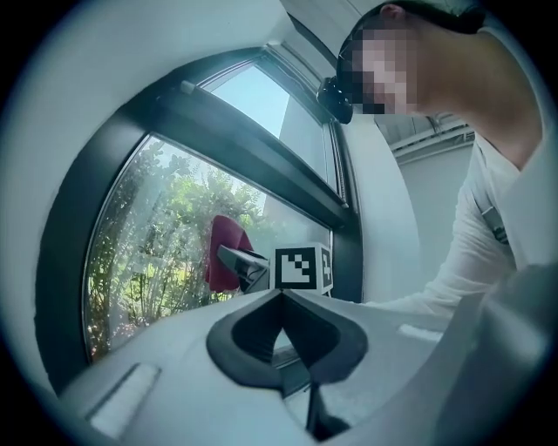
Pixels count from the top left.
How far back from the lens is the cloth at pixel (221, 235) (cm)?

24.4 cm or so.

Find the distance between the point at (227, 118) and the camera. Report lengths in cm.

Somewhere near 24.4 cm.

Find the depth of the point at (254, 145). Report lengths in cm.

It's roughly 28.5 cm from the lens.

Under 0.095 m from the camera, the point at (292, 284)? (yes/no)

No

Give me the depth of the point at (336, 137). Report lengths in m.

About 0.718 m from the camera.

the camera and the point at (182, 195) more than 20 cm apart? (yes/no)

Yes

